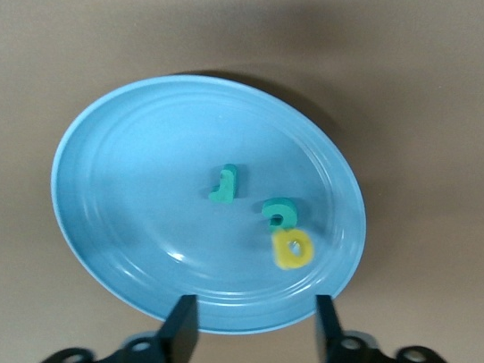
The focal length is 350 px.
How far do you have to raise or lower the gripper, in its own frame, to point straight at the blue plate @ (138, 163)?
Up: 6.8 cm

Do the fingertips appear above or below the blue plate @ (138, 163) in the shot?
Below

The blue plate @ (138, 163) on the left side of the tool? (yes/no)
Yes

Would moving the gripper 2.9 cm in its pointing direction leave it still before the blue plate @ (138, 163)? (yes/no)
Yes

